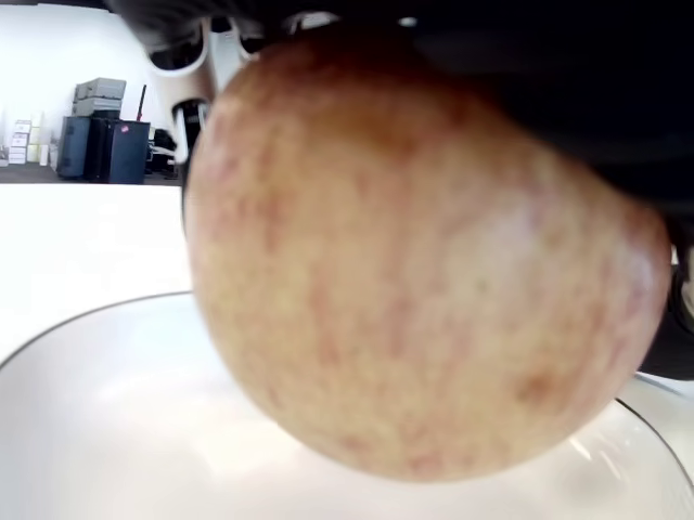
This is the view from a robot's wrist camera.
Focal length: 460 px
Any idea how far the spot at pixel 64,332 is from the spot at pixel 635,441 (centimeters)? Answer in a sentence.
I get 22.8 cm.

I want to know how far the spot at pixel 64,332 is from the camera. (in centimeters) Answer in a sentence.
It's roughly 10.3 cm from the lens.

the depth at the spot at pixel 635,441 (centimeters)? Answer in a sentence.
I'd estimate 15.9 cm.

